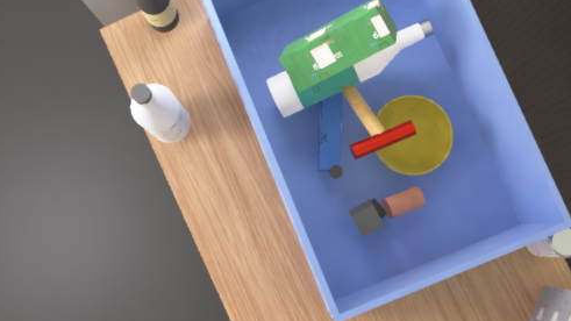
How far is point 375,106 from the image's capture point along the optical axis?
4.643ft

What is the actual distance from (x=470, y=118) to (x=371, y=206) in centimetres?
27.3

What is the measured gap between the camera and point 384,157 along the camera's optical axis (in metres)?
1.377

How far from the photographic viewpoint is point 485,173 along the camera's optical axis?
1.402 m

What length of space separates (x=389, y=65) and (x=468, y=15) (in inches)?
9.27

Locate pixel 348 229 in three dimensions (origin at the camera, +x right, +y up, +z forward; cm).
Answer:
(11.6, -12.8, 139.1)

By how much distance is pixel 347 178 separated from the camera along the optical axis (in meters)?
1.401

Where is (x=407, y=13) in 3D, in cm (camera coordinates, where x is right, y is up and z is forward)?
(23.5, 28.3, 143.4)

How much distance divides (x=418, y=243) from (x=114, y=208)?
1226 mm

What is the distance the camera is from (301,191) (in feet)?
4.588

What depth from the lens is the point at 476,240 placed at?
1.389m

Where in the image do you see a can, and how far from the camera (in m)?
(557, 244), 1.258 m

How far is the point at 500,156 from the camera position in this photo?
1.347 meters

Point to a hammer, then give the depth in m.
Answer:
(373,127), 1.251 m

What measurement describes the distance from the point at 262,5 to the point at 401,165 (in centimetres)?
40.8

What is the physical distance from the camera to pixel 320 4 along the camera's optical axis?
1.436m
